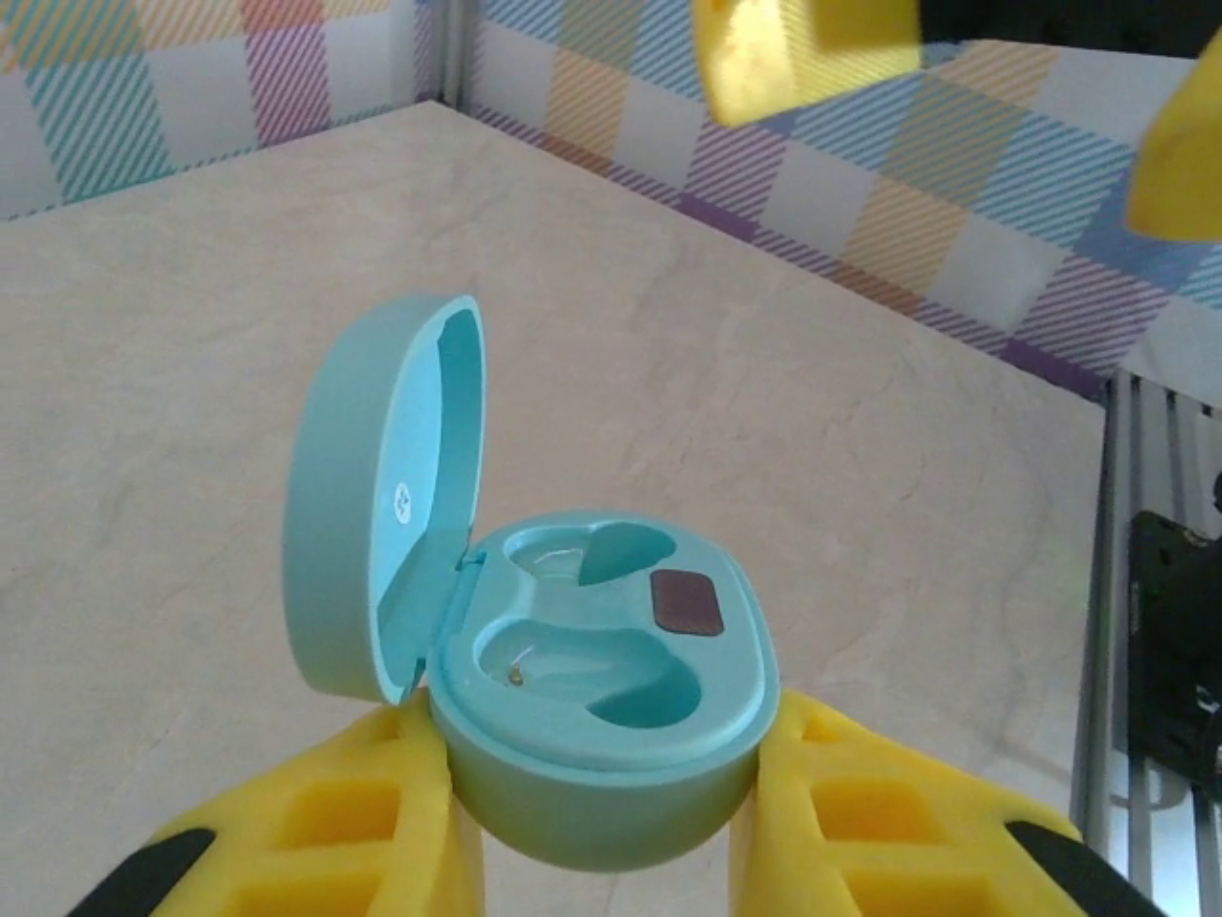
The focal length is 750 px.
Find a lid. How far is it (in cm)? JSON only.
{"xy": [379, 386], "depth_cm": 6.8}
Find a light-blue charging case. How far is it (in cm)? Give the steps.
Location: (604, 730)
Endpoints: (306, 407), (724, 823)
Size in the image = √((724 − 306)² + (823 − 407)²) = 590 px
Real size ≈ 5.6 cm
Depth = focal length × real size ÷ size in the image = 750 × 5.6 ÷ 590 = 7.1 cm
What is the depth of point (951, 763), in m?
0.34
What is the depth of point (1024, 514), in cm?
48.4
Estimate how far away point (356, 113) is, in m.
0.75
